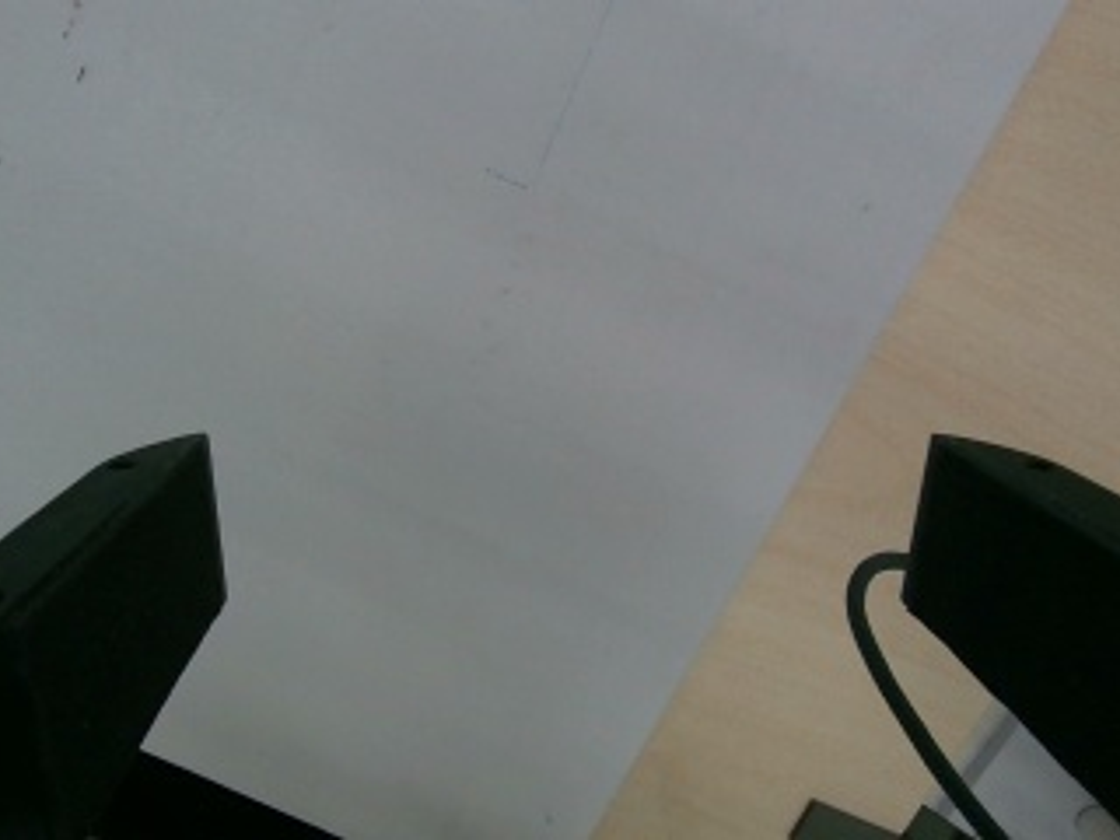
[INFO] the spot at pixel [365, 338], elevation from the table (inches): 0.6
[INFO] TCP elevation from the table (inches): 7.7
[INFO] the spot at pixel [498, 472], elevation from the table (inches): 0.7
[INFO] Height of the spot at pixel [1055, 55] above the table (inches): 0.0
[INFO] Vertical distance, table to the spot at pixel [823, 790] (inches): 0.0
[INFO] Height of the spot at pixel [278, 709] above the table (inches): 0.7
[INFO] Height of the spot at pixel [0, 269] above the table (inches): 0.6
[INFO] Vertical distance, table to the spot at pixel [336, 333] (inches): 0.6
